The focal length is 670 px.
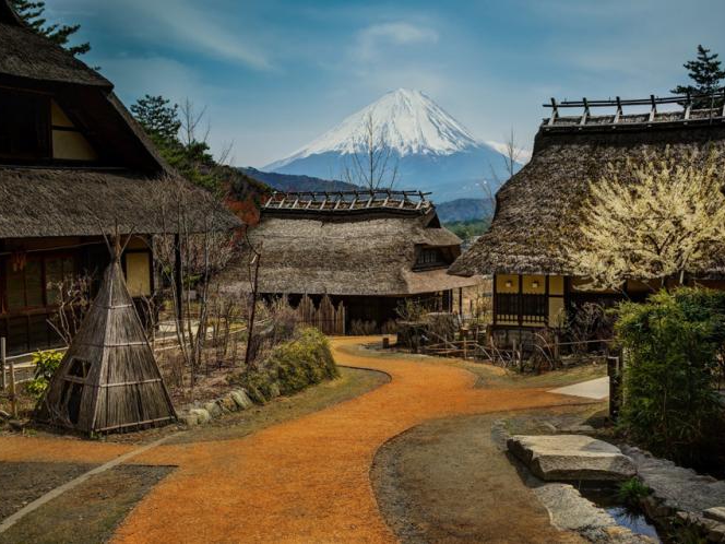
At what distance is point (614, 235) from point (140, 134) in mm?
14019

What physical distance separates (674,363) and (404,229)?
23.2 metres

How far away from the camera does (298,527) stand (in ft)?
25.3

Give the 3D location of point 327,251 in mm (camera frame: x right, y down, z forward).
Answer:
(-1699, -970, 32325)

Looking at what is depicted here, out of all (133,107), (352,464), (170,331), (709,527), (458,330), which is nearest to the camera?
(709,527)

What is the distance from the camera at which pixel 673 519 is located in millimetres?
7289

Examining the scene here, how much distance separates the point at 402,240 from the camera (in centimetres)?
3159

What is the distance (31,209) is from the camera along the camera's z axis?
1557cm

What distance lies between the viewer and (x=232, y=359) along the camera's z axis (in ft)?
53.1

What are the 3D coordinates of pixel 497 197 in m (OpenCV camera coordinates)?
(4.77, -2.65, 23.70)

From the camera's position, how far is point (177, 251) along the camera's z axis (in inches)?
731

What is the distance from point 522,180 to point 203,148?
2277cm

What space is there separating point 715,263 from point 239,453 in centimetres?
1404

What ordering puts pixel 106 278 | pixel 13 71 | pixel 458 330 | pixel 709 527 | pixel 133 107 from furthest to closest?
pixel 133 107, pixel 458 330, pixel 13 71, pixel 106 278, pixel 709 527

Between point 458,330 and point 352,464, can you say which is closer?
point 352,464

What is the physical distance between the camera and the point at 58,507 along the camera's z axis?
8.32 metres

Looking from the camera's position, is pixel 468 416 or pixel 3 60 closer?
pixel 468 416

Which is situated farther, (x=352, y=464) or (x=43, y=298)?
(x=43, y=298)

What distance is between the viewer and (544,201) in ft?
72.7

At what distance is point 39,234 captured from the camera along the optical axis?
15.1 m

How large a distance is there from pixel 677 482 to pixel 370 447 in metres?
4.63

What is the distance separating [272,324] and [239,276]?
15.5m

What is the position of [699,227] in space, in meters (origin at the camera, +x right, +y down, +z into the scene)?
(9.05, -1.19, 17.87)
